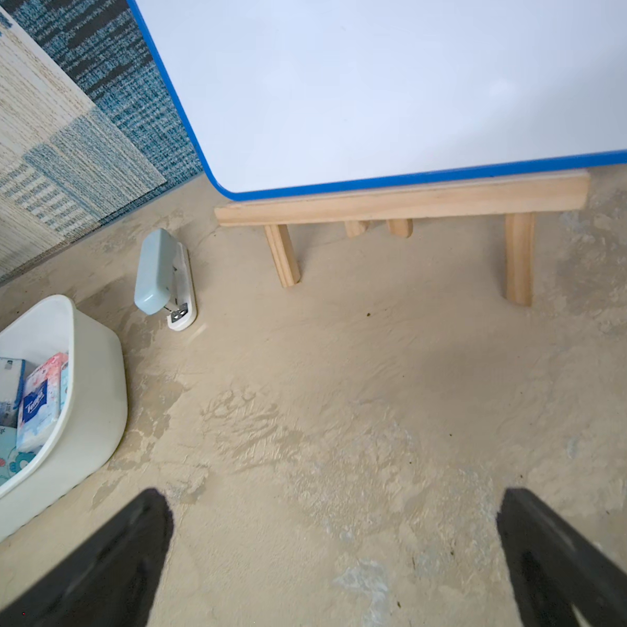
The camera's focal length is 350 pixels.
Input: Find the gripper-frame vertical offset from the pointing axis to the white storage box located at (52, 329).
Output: It's 8.9cm down.
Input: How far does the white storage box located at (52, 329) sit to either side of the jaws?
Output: Should be 28.9cm to the left.
